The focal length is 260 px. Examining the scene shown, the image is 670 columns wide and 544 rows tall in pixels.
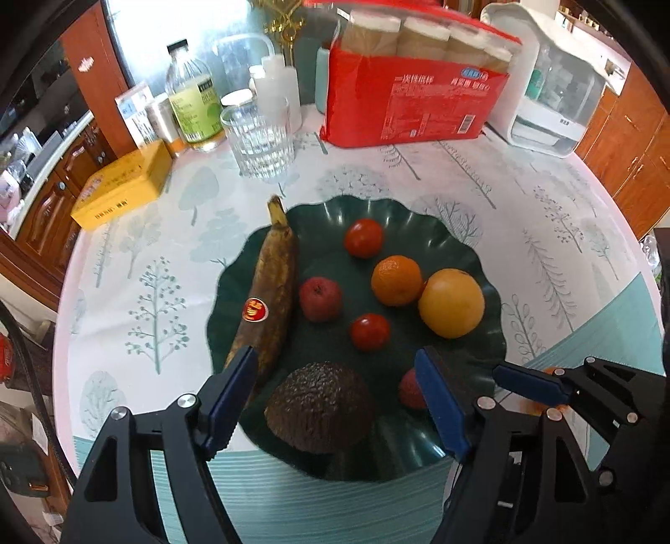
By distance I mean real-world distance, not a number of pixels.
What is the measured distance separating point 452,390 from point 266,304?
0.448 ft

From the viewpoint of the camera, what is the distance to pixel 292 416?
0.128 metres

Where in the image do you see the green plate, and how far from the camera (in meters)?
(419, 456), 0.143 meters

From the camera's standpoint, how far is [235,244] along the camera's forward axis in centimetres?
24.9

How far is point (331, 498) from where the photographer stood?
0.147 metres

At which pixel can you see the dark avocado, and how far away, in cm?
[320, 412], 12.5 cm

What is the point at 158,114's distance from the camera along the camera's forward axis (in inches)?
10.24

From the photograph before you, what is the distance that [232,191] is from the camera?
0.934 feet

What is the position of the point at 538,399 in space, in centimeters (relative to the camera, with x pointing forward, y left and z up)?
(10.3, -11.9, -6.7)

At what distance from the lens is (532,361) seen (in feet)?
0.617

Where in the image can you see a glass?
(262, 140)

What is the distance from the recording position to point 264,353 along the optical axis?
16.4 centimetres

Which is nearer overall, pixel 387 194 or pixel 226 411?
pixel 226 411

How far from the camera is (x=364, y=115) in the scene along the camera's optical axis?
26.3cm

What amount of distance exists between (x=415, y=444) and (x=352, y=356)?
0.276ft

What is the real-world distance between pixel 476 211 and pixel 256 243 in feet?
0.820

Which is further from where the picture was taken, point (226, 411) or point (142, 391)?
point (142, 391)

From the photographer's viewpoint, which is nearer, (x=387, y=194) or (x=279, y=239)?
(x=279, y=239)

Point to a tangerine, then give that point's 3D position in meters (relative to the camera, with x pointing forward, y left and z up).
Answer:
(397, 279), at (0.184, -0.046, 0.003)

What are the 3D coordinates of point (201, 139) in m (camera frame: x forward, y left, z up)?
(0.314, 0.204, 0.222)

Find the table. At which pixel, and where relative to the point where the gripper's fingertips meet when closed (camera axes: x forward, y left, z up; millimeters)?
(545, 234), offset (125, -284, 100)

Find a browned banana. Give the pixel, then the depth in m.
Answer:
(266,289), 0.184 m

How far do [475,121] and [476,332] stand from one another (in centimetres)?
33.5
